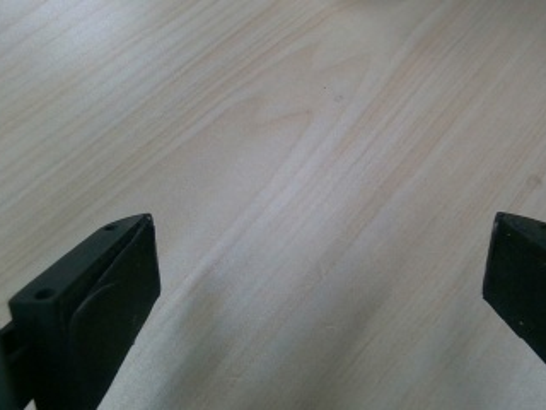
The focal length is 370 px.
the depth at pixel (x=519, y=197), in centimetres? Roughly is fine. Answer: 14 cm
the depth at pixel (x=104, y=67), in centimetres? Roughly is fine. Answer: 16 cm
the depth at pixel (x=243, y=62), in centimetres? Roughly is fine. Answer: 16 cm
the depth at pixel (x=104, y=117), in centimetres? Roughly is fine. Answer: 15 cm
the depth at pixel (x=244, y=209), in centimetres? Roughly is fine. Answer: 14 cm
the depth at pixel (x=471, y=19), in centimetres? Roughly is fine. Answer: 17 cm
